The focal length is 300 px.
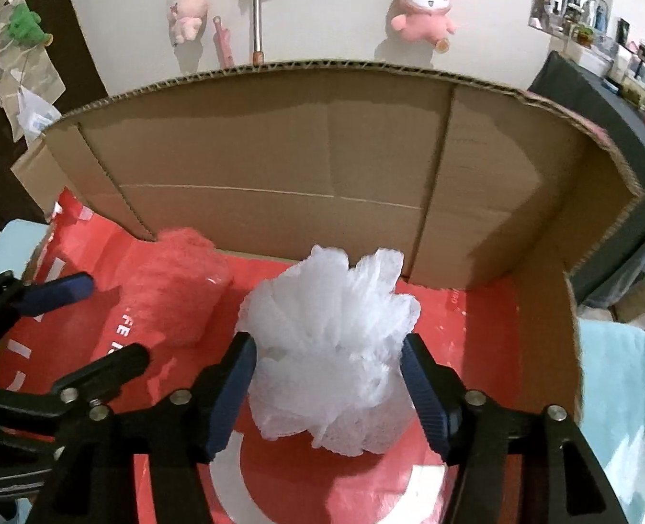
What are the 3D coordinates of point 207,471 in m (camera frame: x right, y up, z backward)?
(-0.069, -0.125, -0.134)

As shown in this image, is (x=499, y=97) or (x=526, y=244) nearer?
(x=499, y=97)

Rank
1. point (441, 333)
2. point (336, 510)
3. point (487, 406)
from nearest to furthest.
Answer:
point (487, 406), point (336, 510), point (441, 333)

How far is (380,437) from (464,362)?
0.08m

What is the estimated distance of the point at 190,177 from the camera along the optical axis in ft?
0.50

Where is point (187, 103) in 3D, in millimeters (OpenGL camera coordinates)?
(-61, 72, -111)

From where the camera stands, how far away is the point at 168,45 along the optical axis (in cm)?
80.6

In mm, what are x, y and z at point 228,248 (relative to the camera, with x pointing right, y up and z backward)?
(-71, 10, -214)

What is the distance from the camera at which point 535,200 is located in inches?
4.31

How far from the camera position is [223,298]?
0.652ft

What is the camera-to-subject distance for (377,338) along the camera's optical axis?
122 mm

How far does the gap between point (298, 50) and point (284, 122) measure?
94.2cm

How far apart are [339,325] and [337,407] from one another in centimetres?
3.5

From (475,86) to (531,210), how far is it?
6.9 centimetres

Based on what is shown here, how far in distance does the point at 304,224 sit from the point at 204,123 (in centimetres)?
7.9

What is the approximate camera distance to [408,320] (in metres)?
0.13

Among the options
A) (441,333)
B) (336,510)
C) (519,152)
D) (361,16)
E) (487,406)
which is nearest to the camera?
(487,406)

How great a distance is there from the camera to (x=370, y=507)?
4.76 inches

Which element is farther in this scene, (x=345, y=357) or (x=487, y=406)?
(x=345, y=357)

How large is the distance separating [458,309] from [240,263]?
157mm

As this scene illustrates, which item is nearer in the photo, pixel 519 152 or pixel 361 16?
pixel 519 152

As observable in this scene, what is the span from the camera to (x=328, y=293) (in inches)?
5.12

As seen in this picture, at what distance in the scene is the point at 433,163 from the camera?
11.4 centimetres
